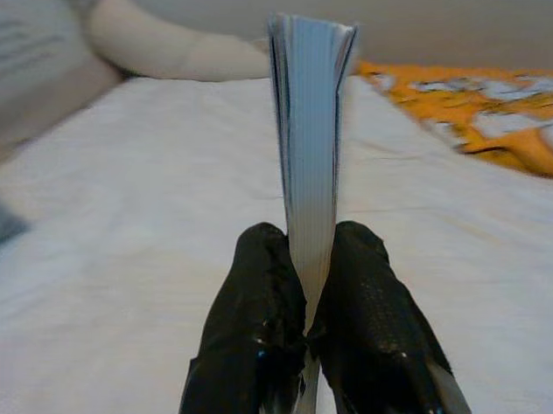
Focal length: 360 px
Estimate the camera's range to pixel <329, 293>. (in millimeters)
74
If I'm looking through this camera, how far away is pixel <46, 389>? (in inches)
10.0
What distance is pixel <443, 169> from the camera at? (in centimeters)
57.7
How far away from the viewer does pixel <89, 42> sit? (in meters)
0.929
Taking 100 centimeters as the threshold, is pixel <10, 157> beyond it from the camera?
No
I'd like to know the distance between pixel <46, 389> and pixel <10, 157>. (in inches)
18.8
